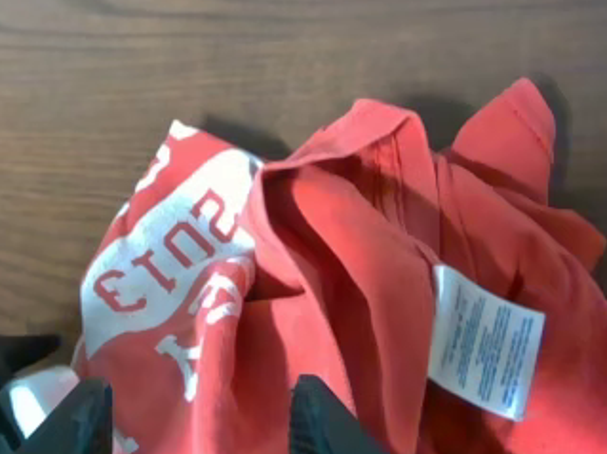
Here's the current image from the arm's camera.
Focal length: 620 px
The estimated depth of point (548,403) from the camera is 207 millimeters.
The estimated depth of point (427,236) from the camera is 224 millimeters.
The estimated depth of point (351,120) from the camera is 253 millimeters.
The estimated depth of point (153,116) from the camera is 354 millimeters.
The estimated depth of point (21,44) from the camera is 404 millimeters.
